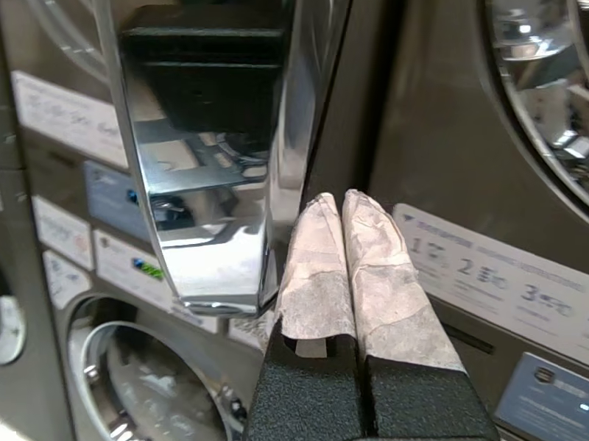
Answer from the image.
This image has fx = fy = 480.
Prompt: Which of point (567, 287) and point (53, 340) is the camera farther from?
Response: point (53, 340)

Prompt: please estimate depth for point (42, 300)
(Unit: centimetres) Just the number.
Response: 116.9

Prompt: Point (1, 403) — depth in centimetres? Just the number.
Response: 148.7

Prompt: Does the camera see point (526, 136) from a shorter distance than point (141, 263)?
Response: Yep

